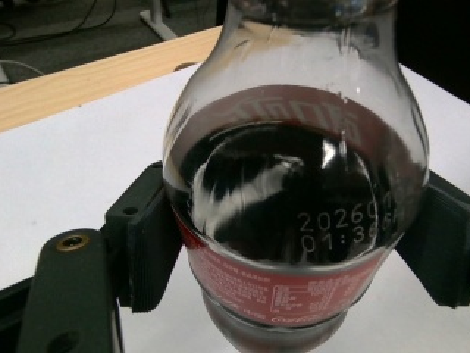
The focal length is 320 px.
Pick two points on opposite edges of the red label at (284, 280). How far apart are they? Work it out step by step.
True size ≈ 4.5 cm
Opposite edges: (193, 269), (362, 291)
Size in pixels = sqrt((362 - 193)^2 + (291 - 269)^2) = 170 px
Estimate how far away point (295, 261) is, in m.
0.07
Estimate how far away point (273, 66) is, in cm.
6.4
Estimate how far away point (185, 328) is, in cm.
20.5
